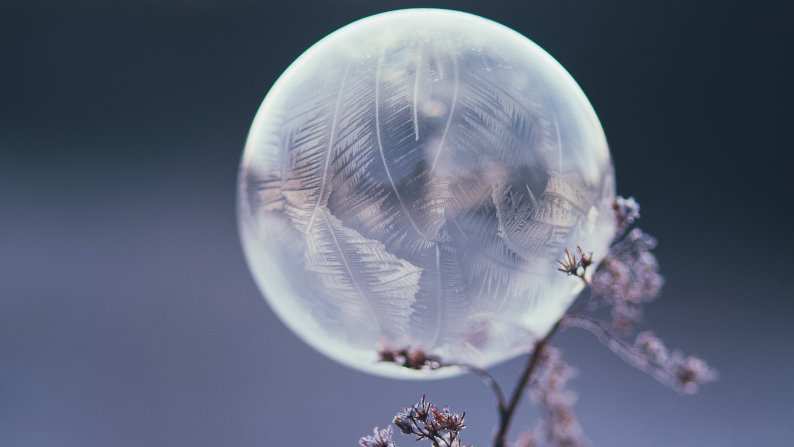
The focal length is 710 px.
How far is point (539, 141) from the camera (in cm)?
8.4
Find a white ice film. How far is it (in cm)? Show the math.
Pixel: (423, 191)
Edges: (248, 258), (597, 121)
Apparent size = √((597 − 248)² + (258 − 121)²) = 375 px
Physical size ≈ 4.5 cm
Depth = focal length × physical size / apparent size = 710 × 4.5 / 375 = 8.5 cm
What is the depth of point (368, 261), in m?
0.085
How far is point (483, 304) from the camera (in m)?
0.086
